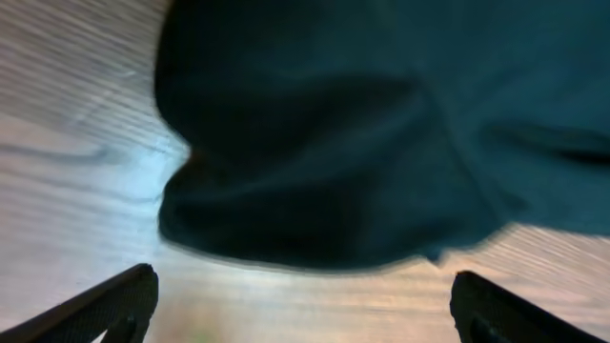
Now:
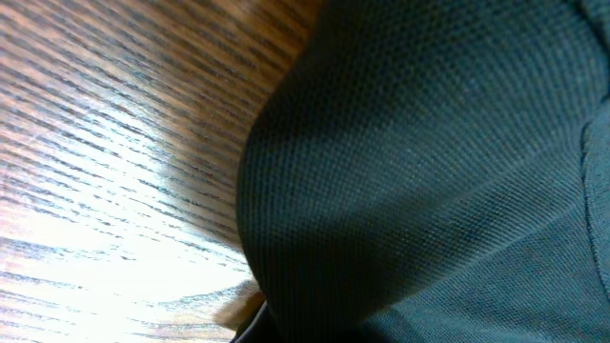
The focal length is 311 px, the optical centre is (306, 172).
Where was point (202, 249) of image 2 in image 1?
[163, 152]
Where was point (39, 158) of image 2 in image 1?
[50, 90]
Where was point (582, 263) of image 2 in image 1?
[458, 150]
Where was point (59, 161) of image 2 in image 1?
[62, 91]
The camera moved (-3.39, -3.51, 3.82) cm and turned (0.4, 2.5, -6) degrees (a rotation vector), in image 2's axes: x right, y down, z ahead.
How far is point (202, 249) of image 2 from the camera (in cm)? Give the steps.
Match in image 1: (163, 152)
Lens distortion: small
With the camera's turn undone = (163, 152) rotated by (-0.4, -2.5, 6) degrees = (149, 138)
Shift in y = 138 - 249 = -111 px
Pixels from centre = 138 - 172 = -34 px
Depth = (focal length * move down - pixels from centre * move ahead) / shift = (311 * (-3.51) - (-34) * 3.82) / (-111) = (-1091.61 - (-129.88)) / (-111) = -961.73 / (-111) = 8.7 cm
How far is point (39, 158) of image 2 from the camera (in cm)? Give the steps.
Match in image 1: (50, 90)
Lens distortion: small
With the camera's turn undone = (50, 90) rotated by (-0.4, -2.5, 6) degrees = (37, 61)
Shift in y = 61 - 158 = -97 px
Pixels from centre = 61 - 172 = -111 px
Depth = (focal length * move down - pixels from centre * move ahead) / shift = (311 * (-3.51) - (-111) * 3.82) / (-97) = (-1091.61 - (-424.02)) / (-97) = -667.59 / (-97) = 6.9 cm
